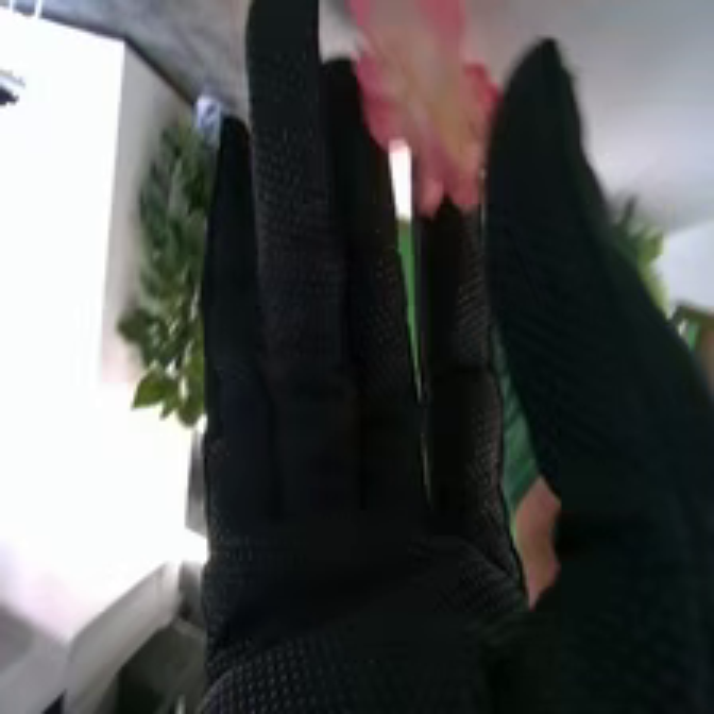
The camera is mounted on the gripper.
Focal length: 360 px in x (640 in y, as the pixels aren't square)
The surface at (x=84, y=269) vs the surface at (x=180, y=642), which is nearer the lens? the surface at (x=84, y=269)
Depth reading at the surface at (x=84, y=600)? 7 feet
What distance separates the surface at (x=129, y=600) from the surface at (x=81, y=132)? 6 feet
